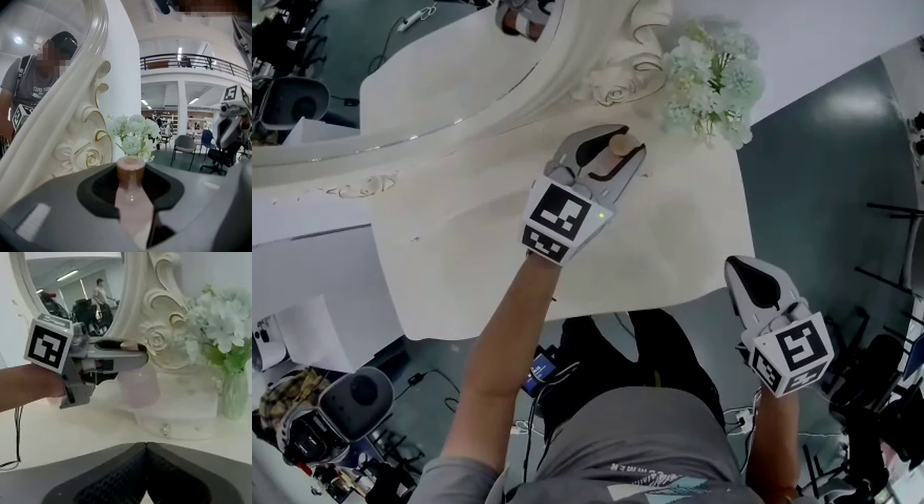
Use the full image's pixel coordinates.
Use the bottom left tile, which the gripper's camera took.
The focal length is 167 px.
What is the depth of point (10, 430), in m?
0.508
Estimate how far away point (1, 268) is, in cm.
48.0
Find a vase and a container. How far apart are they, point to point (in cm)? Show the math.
Vase: pixel (233, 393), depth ≈ 30.9 cm
Container: pixel (140, 387), depth ≈ 29.4 cm
Offset across the image ≈ 18.5 cm
Depth offset = 30.9 − 29.4 = 1.5 cm
Total distance = √(offset across the image² + depth offset²) = √(18.5² + 1.5²) = 18.6 cm
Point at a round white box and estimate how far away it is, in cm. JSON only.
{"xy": [183, 409], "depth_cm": 32.5}
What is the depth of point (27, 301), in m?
0.524
